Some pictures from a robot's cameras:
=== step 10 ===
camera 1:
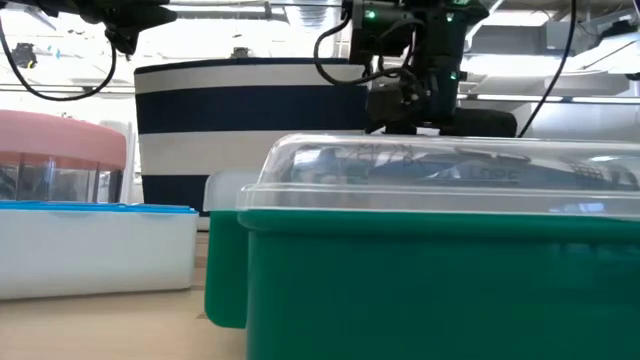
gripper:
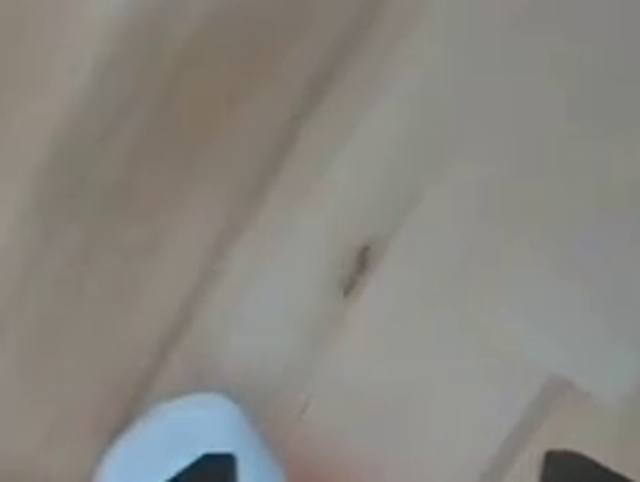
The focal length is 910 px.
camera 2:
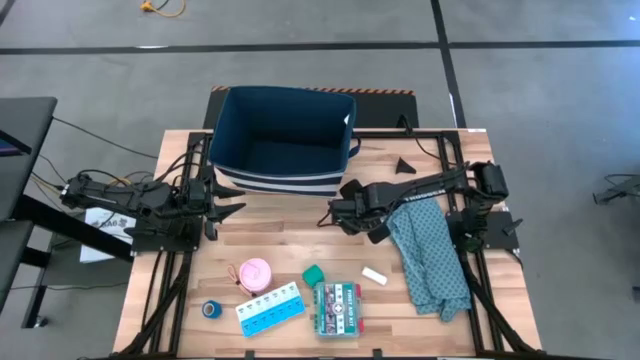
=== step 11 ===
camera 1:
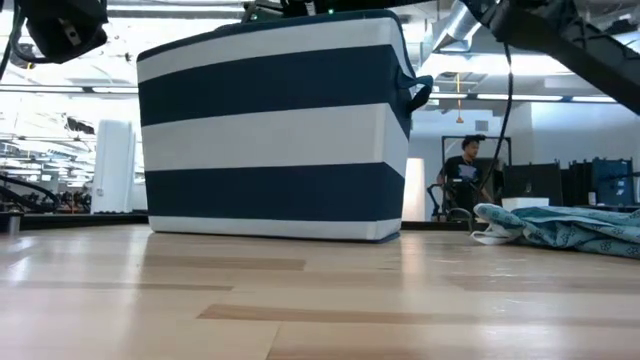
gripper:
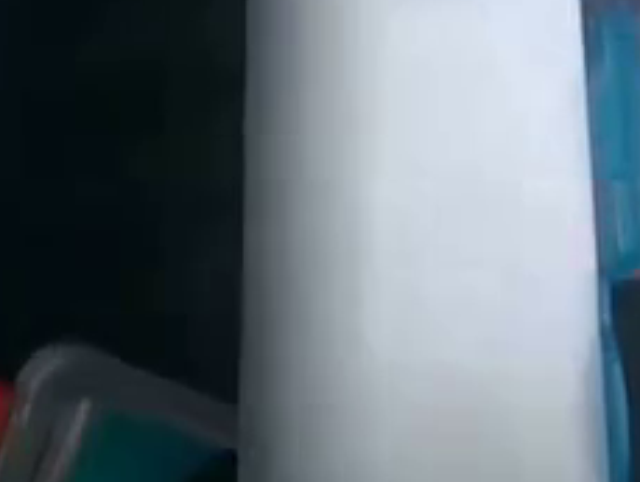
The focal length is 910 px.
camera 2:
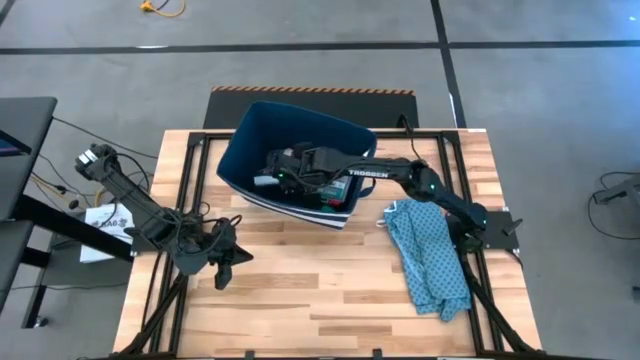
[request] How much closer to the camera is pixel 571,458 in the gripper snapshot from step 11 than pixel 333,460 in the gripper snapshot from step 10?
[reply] 11.0cm
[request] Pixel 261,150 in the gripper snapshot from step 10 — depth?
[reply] approximately 15.9cm
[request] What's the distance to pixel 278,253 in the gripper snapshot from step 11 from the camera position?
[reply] approximately 8.3cm
